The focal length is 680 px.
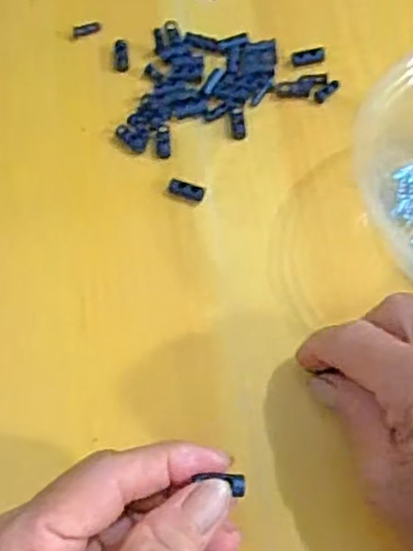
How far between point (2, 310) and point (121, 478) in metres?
0.141

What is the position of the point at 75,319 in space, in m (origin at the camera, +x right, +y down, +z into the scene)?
(-0.064, 0.021, 0.335)

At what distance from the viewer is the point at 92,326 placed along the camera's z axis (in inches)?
13.09

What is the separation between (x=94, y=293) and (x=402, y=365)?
0.534 feet

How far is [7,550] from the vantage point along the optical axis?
212 millimetres

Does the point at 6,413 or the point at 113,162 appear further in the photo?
the point at 113,162

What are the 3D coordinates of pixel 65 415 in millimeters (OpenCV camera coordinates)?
(-65, 64, 315)

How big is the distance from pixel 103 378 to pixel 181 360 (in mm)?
37

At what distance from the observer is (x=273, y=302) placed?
32.7cm

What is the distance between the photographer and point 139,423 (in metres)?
0.307

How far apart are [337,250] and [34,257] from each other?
0.153 m

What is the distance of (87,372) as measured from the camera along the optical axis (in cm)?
32.3

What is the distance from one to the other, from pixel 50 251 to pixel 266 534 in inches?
6.85

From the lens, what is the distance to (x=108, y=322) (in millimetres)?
332

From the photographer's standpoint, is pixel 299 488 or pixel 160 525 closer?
pixel 160 525

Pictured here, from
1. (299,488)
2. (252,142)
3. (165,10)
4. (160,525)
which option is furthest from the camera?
(165,10)

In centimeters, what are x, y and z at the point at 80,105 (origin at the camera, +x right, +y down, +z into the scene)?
(-7.0, -9.5, 38.8)

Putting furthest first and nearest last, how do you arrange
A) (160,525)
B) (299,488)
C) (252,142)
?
(252,142)
(299,488)
(160,525)

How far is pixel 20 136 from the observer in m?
0.386

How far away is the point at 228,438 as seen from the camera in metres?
0.302

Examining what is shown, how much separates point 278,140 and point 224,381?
136 mm

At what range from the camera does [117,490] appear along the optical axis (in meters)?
0.230

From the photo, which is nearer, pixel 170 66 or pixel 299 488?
pixel 299 488
